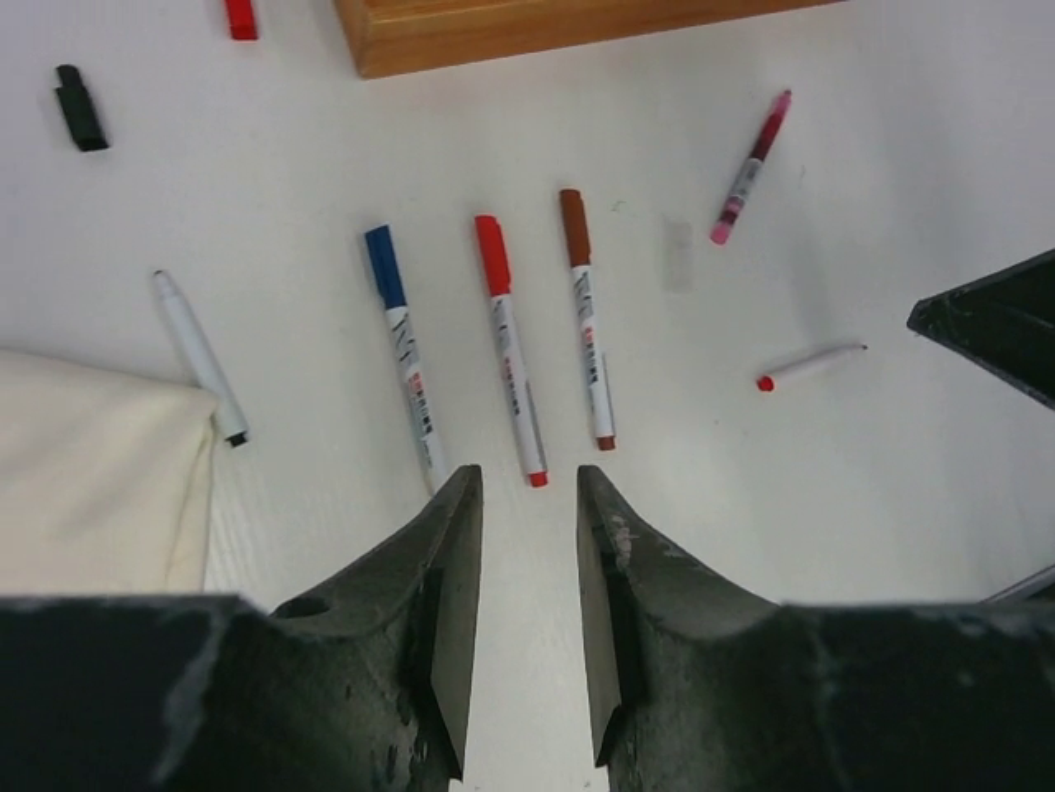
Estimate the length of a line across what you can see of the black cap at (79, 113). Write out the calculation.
Real span ≈ 3.6 cm
Edge pixels: (62, 65), (94, 151)
Span in pixels = √((94 − 62)² + (151 − 65)²) = 92 px
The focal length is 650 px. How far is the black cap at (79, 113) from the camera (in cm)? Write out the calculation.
Depth = focal length × real span ÷ span in pixels = 650 × 3.6 ÷ 92 = 25.4 cm
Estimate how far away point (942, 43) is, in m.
0.461
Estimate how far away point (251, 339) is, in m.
0.294
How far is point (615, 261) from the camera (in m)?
0.360
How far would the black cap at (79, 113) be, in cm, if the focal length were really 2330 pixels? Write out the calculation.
Depth = focal length × real span ÷ span in pixels = 2330 × 3.6 ÷ 92 = 91.2 cm
